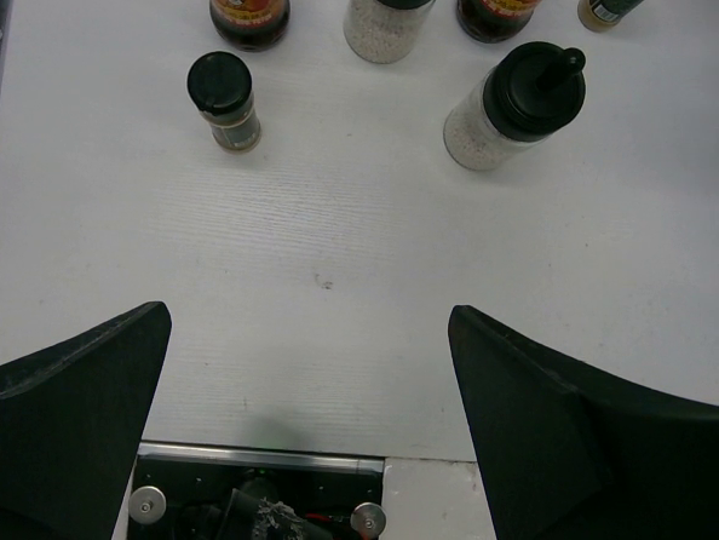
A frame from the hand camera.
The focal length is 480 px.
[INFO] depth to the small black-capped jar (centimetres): 29.2
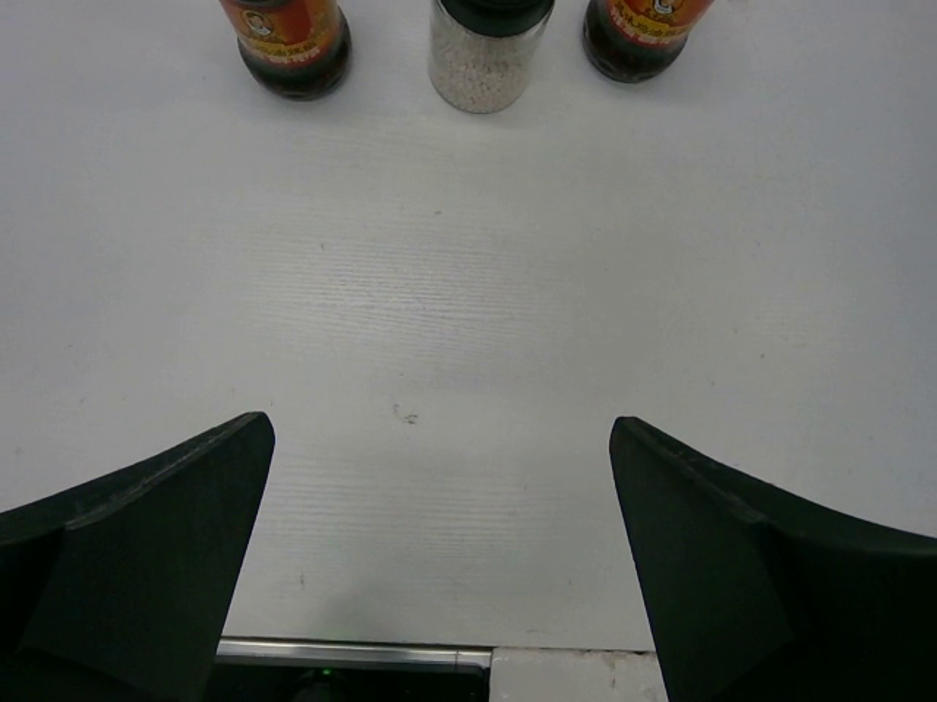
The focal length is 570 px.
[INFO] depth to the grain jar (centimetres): 29.8
